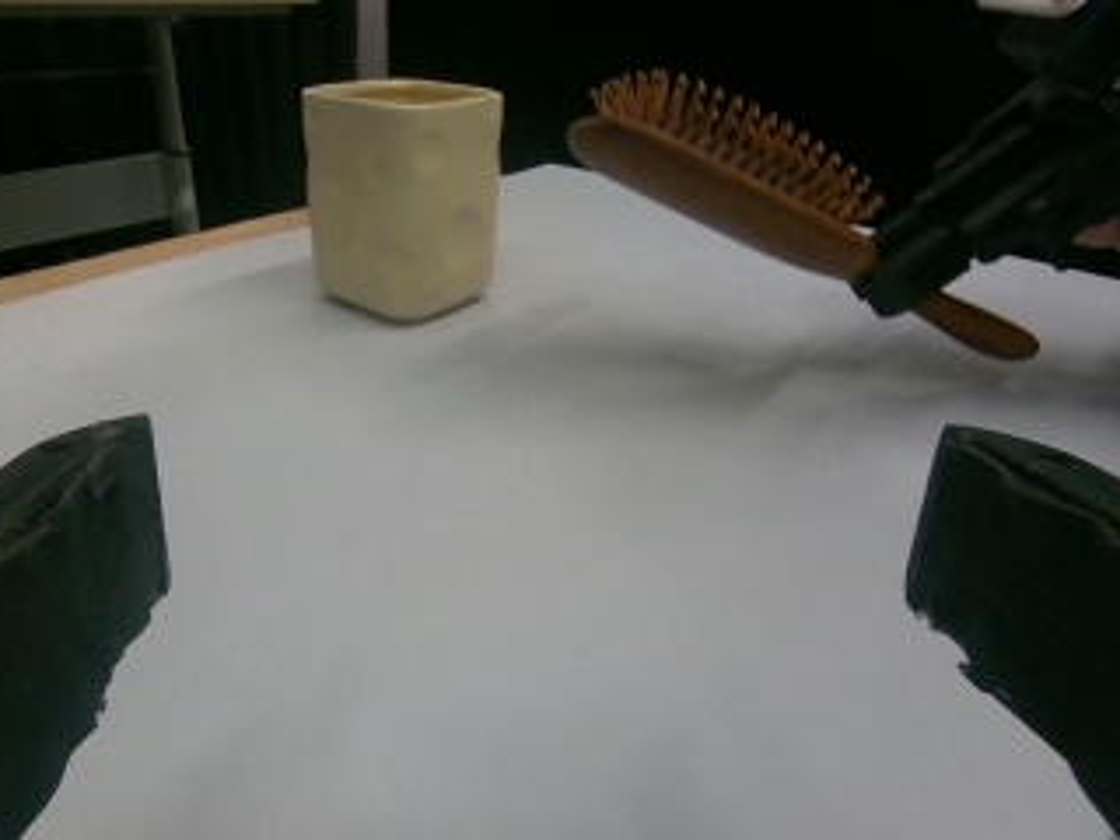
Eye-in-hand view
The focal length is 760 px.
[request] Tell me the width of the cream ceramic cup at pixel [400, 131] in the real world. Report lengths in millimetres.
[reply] 97 millimetres
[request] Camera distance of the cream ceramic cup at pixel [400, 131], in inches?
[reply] 13.7 inches
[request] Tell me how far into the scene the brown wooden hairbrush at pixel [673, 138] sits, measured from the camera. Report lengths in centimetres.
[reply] 30.1 centimetres
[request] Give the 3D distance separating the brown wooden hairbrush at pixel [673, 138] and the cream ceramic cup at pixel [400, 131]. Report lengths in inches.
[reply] 4.8 inches
